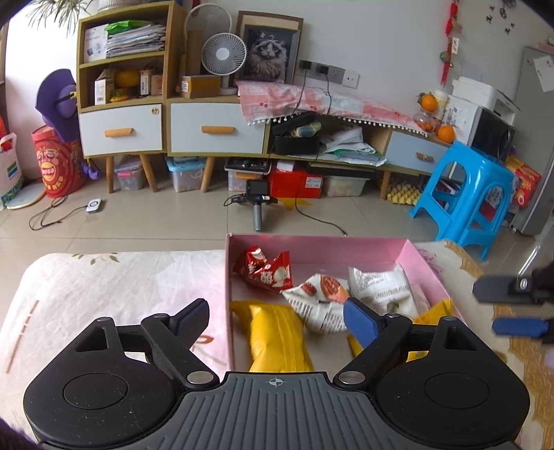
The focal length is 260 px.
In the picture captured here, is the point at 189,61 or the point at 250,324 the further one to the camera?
the point at 189,61

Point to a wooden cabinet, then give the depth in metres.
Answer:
[145,104], 0.742 metres

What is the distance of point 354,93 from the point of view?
3.609ft

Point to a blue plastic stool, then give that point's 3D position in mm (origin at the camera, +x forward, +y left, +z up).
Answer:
(467, 197), at (816, -757, 167)

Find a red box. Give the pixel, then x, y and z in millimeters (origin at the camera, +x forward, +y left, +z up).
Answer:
(296, 182), at (1058, -79, 239)

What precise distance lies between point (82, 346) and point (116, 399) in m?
0.036

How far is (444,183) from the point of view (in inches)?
46.77

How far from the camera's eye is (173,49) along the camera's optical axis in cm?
67.8

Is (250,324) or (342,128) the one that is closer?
(250,324)

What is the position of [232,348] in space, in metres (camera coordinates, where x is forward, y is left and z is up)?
(0.178, 0.033, -0.081)

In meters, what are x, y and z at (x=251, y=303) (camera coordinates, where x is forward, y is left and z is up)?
(0.227, 0.023, -0.057)

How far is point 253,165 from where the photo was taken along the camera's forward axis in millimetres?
997

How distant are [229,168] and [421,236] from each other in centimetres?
87.5

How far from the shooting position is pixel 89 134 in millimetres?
739

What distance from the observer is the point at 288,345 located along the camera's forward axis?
178mm

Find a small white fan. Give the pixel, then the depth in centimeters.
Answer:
(224, 55), 78.5 centimeters

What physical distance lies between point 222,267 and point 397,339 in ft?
0.826

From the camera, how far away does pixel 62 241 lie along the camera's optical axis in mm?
693

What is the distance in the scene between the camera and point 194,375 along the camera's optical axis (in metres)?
0.060

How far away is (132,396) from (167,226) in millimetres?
886

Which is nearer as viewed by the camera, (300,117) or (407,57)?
(300,117)
